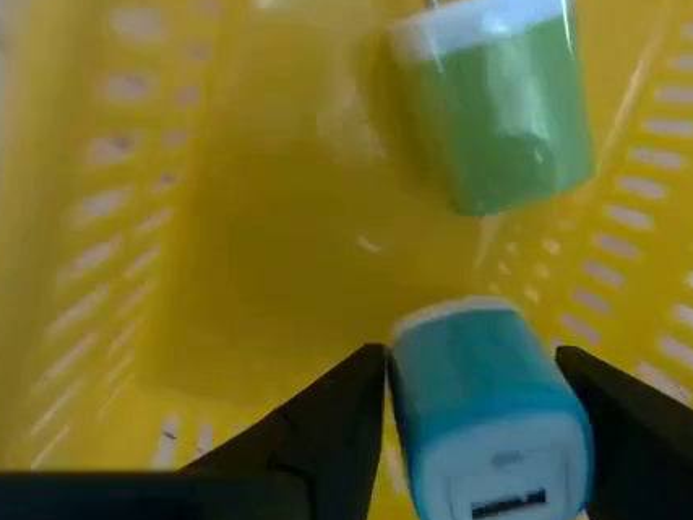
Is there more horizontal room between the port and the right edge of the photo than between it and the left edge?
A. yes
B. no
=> B
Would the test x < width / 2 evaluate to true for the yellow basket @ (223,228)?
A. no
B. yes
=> B
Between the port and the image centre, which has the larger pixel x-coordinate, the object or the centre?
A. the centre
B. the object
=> B
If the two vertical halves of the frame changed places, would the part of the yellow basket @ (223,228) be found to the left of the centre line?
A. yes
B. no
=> B
